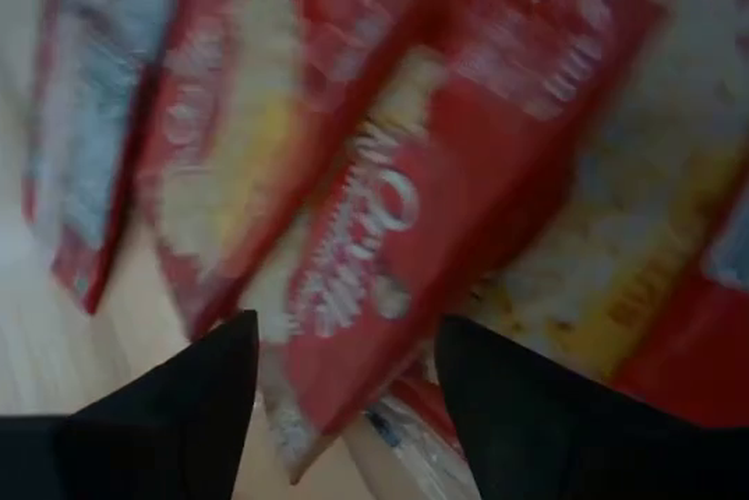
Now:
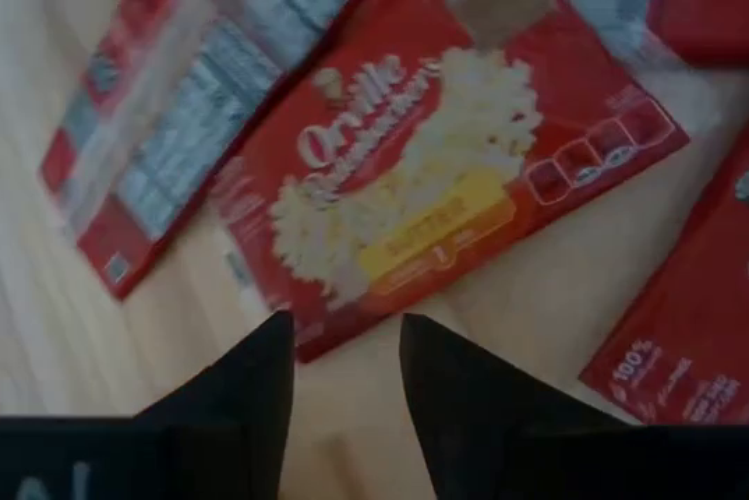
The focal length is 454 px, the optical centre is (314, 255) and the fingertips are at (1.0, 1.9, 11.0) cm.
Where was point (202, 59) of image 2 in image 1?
[83, 77]
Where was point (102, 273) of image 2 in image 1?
[73, 289]
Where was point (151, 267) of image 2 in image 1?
[106, 279]
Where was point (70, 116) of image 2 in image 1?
[29, 162]
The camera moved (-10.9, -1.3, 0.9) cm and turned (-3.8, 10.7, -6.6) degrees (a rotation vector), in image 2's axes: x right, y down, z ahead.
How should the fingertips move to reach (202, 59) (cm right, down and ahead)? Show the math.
In image 1: (83, 77)
Lens distortion: small
Corrected for the turn = (83, 77) rotated by (3.8, -10.7, 6.6) degrees = (-18, -19)
Parallax in x = -18 - 202 = -220 px
Pixels from centre = -18 - 314 = -332 px
Depth = (focal length · move right - pixels from centre · move ahead) / parallax = (454 · (-10.9) - (-332) · 0.9) / (-220) = (-4948.6 - (-298.8)) / (-220) = -4649.8 / (-220) = 21.1 cm
Right of the camera = (x - centre x) · depth / focal length = (202 - 314) · 21.1 / 454 = -5.2 cm
Down from the camera = (y - centre y) · depth / focal length = (59 - 255) · 21.1 / 454 = -9.1 cm
From the fingertips = (right, down, depth) - fingertips = (-5.2, -9.1, 21.1) - (1.0, 1.9, 11.0) = (-6.2, -11.0, 10.1) cm
Between the fingers? no
